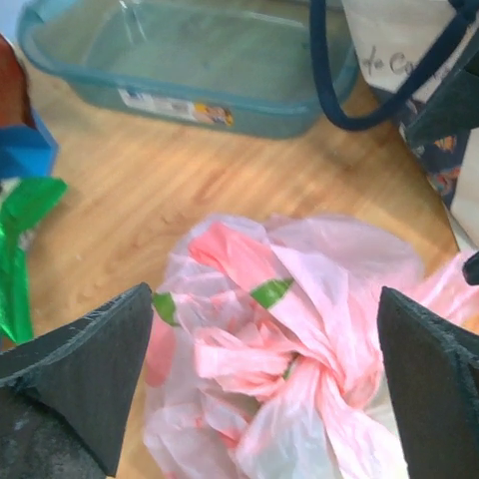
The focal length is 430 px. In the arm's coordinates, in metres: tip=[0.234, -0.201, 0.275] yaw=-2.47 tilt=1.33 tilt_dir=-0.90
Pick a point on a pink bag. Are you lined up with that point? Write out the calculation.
Pink bag: at (269, 406)
Going straight down, the gripper lands at: (263, 359)
Offset right in the image ≈ 0.004 m
Offset up in the image ≈ -0.026 m
Image right, in the arm's axes = (cos(yaw), sin(yaw)) = (cos(-2.47), sin(-2.47)) = (-0.783, -0.622)
Image up, in the arm's axes = (-sin(yaw), cos(yaw)) = (0.622, -0.783)
Move = offset right * image right + offset up * image up = 0.004 * (-0.783, -0.622) + (-0.026) * (0.622, -0.783) = (-0.019, 0.018) m
Target = tip + move = (0.234, -0.201) + (-0.019, 0.018) = (0.215, -0.183) m
Length of the move = sqrt((-0.019)^2 + 0.018^2) = 0.026 m
Lined up (within 0.02 m)? 0.026 >= 0.02, so no
